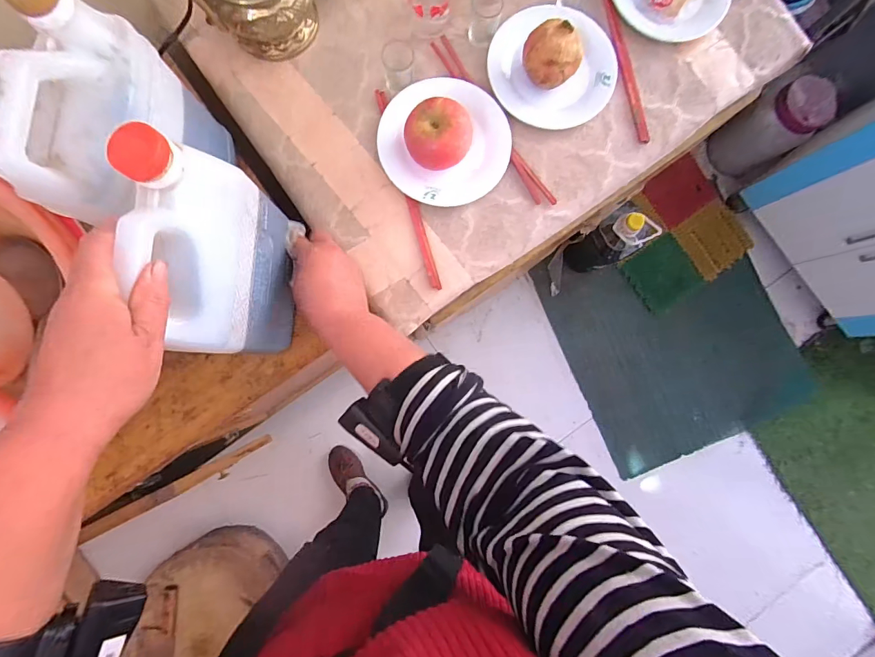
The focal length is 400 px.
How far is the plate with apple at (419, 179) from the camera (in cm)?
42.7
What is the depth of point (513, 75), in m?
0.408
